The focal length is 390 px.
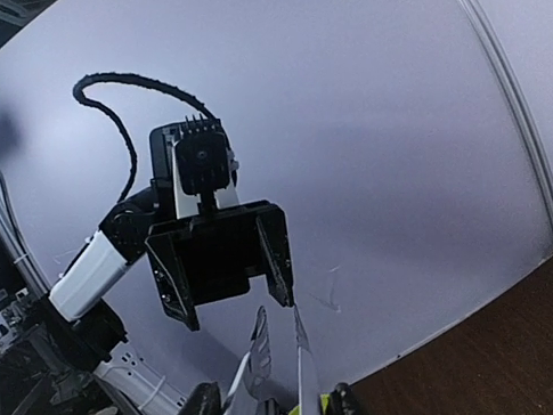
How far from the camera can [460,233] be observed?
700 mm

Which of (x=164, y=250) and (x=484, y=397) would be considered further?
(x=484, y=397)

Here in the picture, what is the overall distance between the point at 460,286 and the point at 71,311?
699 millimetres

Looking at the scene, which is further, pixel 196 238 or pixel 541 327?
pixel 541 327

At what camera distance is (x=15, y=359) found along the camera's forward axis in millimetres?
2918

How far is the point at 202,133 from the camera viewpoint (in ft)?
0.829

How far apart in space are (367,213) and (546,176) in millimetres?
401

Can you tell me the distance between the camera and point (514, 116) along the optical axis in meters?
0.658

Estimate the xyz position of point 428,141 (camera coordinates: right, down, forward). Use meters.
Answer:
(0.278, -0.118, 0.666)

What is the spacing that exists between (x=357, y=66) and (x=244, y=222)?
46.2cm

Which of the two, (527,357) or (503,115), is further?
(503,115)

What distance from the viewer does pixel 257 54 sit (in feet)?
2.060

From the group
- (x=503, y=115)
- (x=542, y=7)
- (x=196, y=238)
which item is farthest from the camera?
(x=503, y=115)

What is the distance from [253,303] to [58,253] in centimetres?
40.1

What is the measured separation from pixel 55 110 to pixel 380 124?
1.977ft

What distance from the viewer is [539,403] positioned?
40.7 cm

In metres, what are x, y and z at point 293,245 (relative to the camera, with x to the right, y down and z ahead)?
(0.031, 0.069, 0.696)

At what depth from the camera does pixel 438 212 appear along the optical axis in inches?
27.23

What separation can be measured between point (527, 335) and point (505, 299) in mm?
126

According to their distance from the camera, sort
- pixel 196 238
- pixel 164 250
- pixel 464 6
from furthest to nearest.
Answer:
pixel 464 6 > pixel 196 238 > pixel 164 250

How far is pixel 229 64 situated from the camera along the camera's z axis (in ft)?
2.067

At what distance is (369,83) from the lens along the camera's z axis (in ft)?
2.111

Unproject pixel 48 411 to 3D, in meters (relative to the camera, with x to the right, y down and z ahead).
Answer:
(-2.108, 1.926, 2.838)
